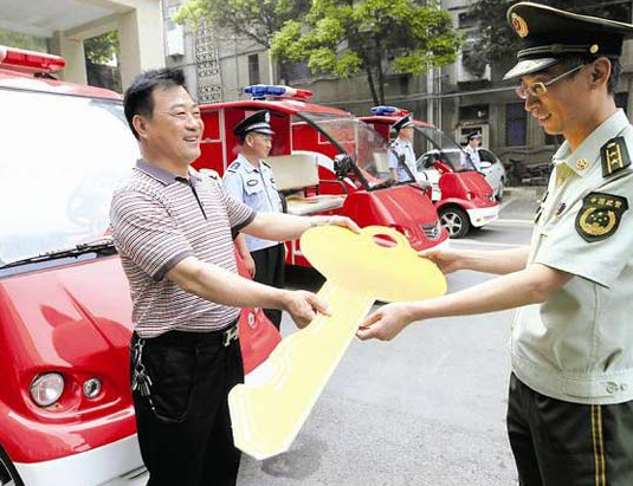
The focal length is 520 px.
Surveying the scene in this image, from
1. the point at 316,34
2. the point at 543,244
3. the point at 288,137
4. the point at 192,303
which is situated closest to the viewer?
the point at 543,244

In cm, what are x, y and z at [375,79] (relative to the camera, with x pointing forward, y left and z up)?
(2036, -232, 640)

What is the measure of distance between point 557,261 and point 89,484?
1689 mm

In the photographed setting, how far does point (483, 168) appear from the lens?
11.2m

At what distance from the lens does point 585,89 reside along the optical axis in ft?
4.32

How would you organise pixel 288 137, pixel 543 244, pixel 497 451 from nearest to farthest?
pixel 543 244
pixel 497 451
pixel 288 137

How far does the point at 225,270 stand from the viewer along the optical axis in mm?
1591

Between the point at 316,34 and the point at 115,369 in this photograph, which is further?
the point at 316,34

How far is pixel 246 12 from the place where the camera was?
18167mm

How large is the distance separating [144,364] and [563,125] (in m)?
1.44

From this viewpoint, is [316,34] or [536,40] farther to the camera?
[316,34]

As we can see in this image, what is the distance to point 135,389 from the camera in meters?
1.71

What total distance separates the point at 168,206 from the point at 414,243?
3.78 m

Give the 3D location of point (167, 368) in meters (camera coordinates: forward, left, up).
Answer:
(1.63, 0.47, -0.40)

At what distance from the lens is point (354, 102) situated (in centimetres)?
2066

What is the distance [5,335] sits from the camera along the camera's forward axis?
1.92m

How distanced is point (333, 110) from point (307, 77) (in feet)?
54.7

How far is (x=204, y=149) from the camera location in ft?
20.6

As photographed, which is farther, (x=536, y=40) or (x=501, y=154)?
(x=501, y=154)

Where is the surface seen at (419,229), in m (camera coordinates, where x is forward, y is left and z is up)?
(5.31, -1.06, 0.13)

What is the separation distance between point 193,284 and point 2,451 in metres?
1.12

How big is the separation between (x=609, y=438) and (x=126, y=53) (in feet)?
33.6

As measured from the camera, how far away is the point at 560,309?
1326 mm
